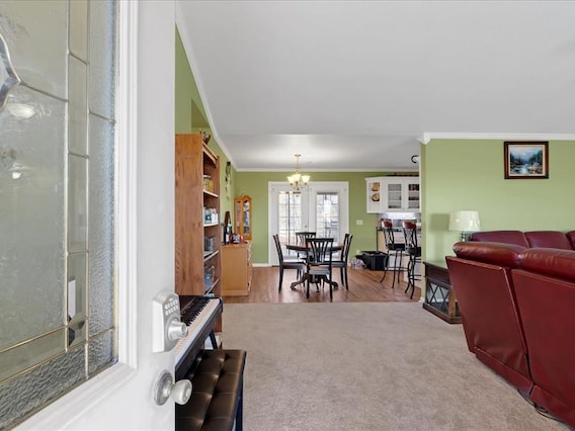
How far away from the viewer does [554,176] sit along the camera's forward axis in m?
4.69

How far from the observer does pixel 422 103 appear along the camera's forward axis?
3624 mm

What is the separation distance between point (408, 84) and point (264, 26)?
1717 millimetres

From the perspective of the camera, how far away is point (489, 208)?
4.58m

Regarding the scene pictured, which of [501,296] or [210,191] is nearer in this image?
[501,296]

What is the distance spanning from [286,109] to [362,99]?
0.88m

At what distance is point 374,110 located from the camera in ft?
12.4

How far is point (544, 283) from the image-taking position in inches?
66.4

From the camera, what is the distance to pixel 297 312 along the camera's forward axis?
3.81 m

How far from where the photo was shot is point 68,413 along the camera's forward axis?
1.16ft

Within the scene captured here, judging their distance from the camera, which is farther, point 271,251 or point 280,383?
point 271,251

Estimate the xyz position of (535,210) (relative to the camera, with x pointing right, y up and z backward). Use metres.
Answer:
(3.68, 0.07, -4.65)

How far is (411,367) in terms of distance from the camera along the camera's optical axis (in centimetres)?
243

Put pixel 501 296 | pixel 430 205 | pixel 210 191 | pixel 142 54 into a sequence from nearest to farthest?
pixel 142 54
pixel 501 296
pixel 210 191
pixel 430 205

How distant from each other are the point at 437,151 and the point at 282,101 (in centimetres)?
250

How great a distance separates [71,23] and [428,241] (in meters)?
4.69

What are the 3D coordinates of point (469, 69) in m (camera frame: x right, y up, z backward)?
(1.70, 1.38, -2.91)

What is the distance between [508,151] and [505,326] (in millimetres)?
3540

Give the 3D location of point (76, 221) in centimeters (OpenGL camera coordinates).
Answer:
(-32, -1, -45)

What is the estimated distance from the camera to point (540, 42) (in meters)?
2.56

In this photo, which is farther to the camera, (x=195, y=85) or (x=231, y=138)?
(x=231, y=138)

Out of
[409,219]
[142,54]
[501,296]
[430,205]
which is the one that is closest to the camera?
[142,54]

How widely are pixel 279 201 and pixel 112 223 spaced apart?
23.9 feet
